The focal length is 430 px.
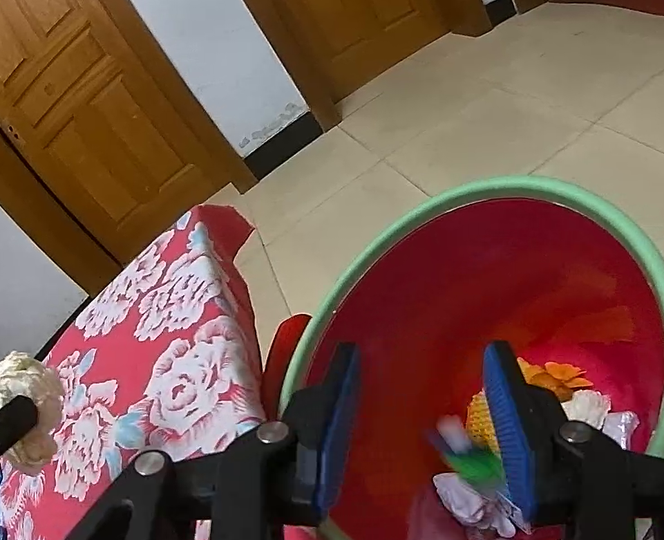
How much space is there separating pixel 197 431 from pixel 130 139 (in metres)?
1.856

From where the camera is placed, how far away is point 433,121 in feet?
4.603

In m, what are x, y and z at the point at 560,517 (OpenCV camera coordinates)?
(0.039, 0.047, 0.060)

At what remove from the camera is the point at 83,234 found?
1883 mm

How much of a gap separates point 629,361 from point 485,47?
5.699 feet

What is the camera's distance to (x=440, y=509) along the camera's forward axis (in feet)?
1.061

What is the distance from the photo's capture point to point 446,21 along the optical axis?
1870 mm

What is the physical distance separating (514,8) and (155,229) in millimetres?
2118

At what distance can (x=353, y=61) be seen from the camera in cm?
186.7

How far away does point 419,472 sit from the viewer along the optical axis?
0.347 m

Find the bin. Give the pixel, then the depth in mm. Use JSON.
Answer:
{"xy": [487, 187], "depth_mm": 255}

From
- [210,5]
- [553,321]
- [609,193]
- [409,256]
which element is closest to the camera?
[409,256]

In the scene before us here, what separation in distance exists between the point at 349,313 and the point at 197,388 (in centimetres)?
12.4

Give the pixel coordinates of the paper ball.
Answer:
[21,377]

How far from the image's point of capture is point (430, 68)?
1.709 m

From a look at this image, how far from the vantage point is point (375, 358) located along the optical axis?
1.100ft

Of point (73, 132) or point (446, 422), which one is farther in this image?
point (73, 132)

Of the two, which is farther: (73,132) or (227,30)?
(73,132)

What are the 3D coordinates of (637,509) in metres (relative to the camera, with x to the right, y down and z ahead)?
(0.054, 0.047, 0.055)
